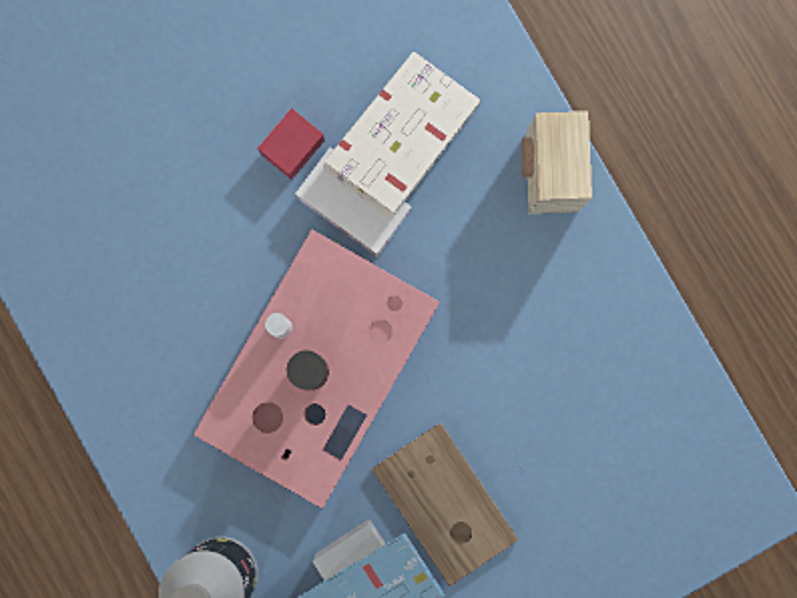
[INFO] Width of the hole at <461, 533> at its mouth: 1.9 cm
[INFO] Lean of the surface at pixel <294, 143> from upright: 90°
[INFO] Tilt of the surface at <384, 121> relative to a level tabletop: 12°
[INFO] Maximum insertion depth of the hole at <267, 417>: 2.1 cm
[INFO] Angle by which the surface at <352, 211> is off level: 0°
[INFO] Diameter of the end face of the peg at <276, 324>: 1.9 cm
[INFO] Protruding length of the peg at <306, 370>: 5.3 cm
